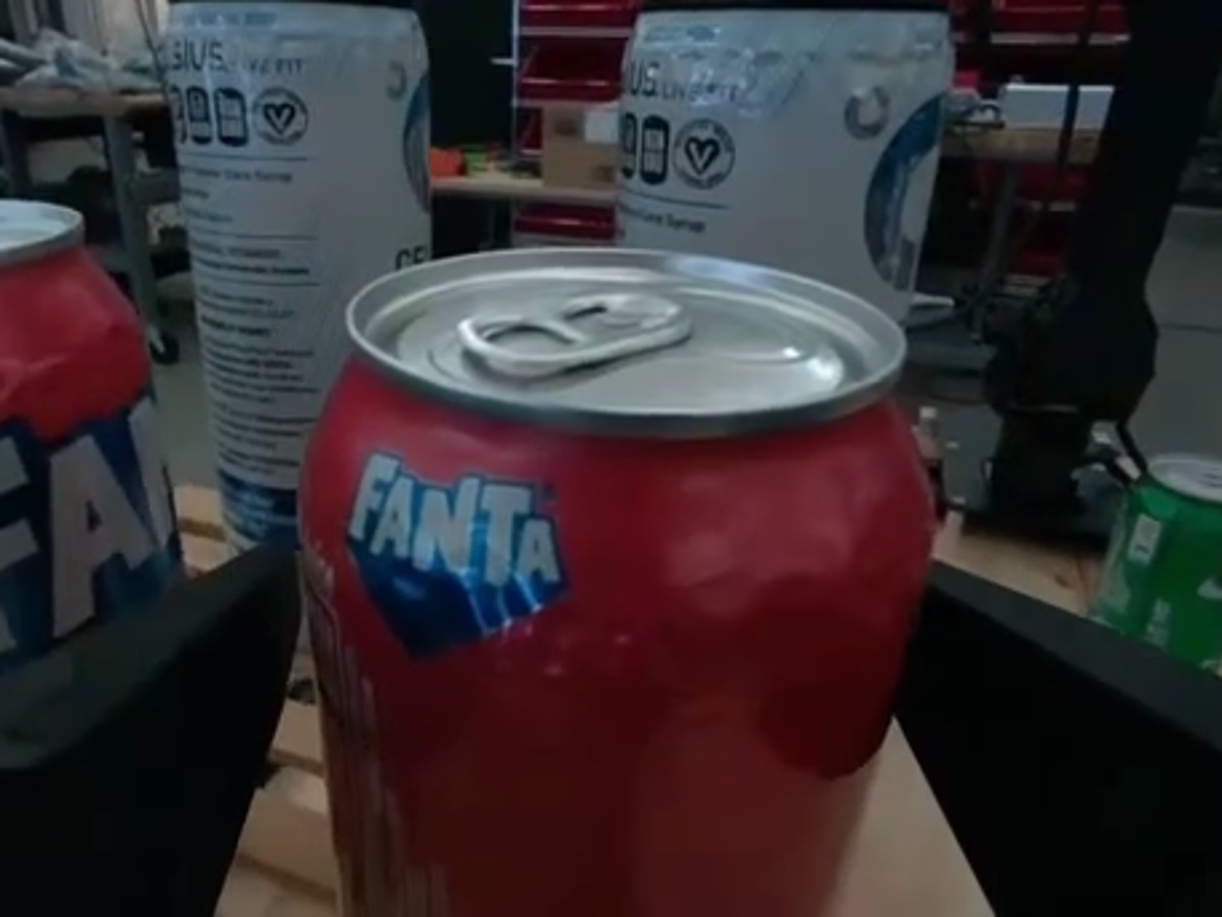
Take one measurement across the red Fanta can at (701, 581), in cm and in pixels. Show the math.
Physical size: about 5.8 cm
Endpoints: (306, 581), (923, 581)
Size in the image = 923 - 306 = 617 px
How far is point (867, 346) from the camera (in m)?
0.08
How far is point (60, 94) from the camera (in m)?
2.94
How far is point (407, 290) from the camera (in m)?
0.09
